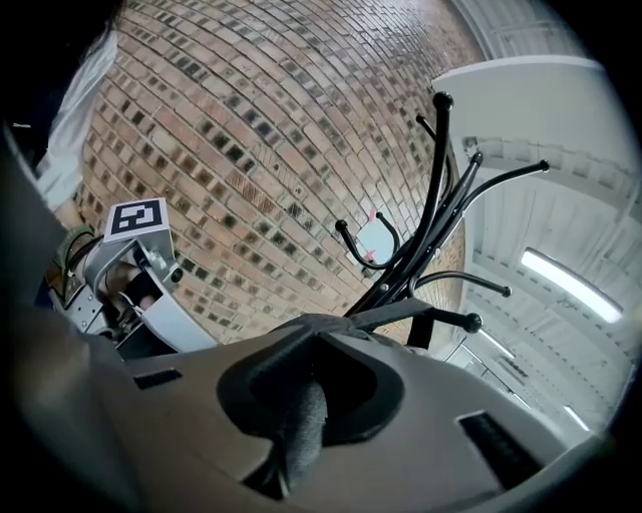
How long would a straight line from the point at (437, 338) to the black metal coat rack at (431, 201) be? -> Around 352.5 centimetres, point to point.
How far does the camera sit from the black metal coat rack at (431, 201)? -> About 15.4 centimetres from the camera.
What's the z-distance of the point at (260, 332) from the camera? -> Approximately 71.4 centimetres.
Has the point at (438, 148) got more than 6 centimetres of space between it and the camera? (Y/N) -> Y.
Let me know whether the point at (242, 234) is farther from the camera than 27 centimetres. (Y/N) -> Y.
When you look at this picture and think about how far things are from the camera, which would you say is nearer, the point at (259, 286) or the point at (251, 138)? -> The nearer one is the point at (251, 138).
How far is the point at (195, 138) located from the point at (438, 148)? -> Looks like 60.7 centimetres.
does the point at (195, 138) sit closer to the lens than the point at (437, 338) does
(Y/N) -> Y.
